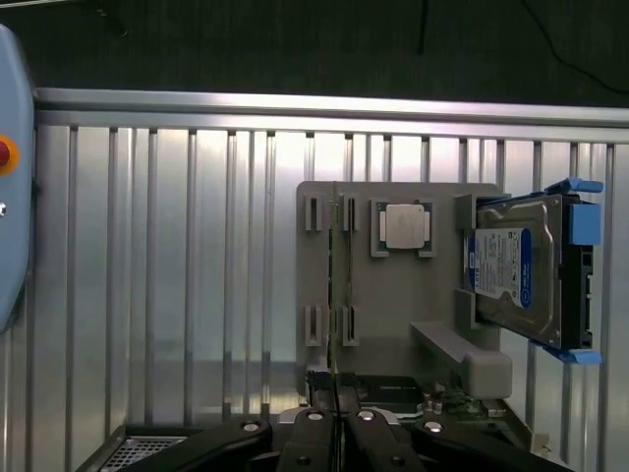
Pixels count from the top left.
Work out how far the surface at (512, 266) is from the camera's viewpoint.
Looks like 29.9 cm.
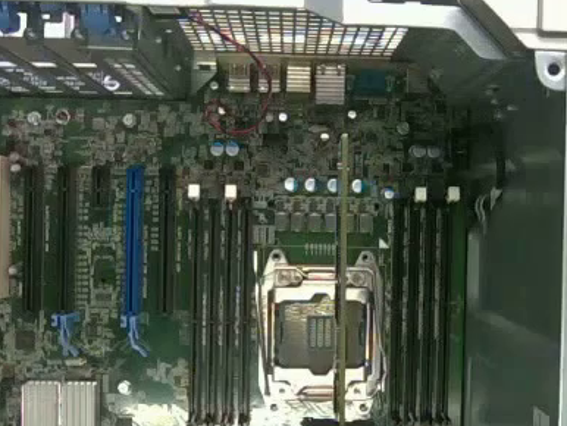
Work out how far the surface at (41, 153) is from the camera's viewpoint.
Looks like 37.6 cm.
